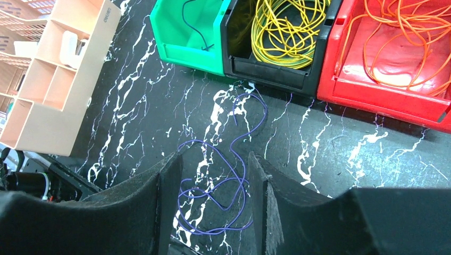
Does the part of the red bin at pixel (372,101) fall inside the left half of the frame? no
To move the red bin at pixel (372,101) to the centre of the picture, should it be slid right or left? left
